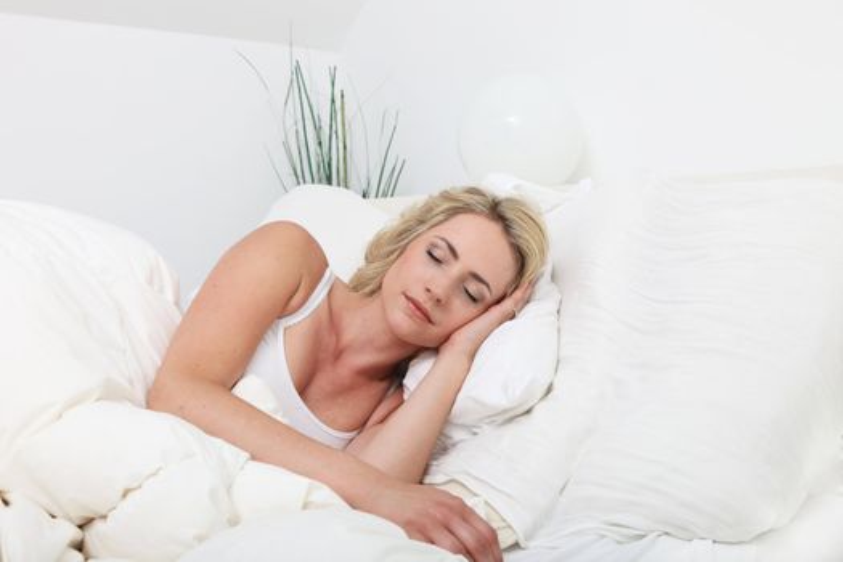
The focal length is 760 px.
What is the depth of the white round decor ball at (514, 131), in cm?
186.8
